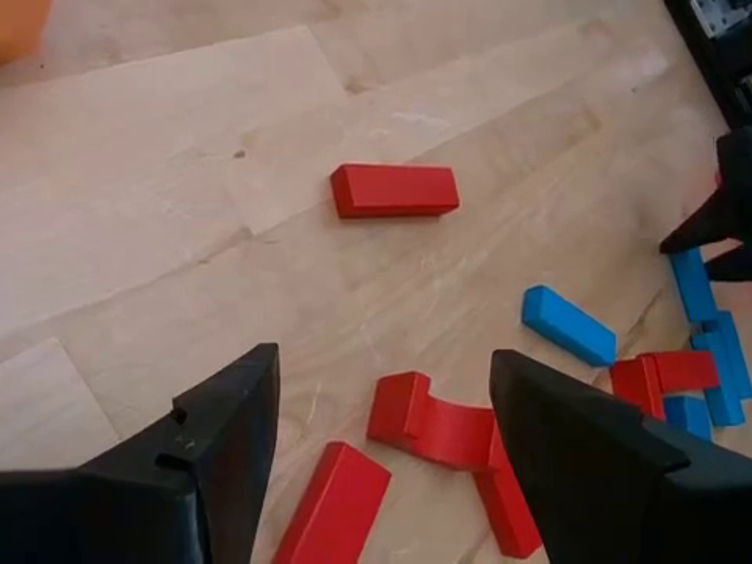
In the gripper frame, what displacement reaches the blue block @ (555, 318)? right by 12.3 centimeters, down by 7.2 centimeters and forward by 19.6 centimeters
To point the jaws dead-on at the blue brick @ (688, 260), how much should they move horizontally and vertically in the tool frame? right by 28.9 centimeters and down by 7.2 centimeters
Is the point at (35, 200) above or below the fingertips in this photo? above
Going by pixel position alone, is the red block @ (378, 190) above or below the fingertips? above
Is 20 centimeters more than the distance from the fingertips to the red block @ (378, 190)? yes
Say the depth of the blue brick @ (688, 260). 43.6 centimeters
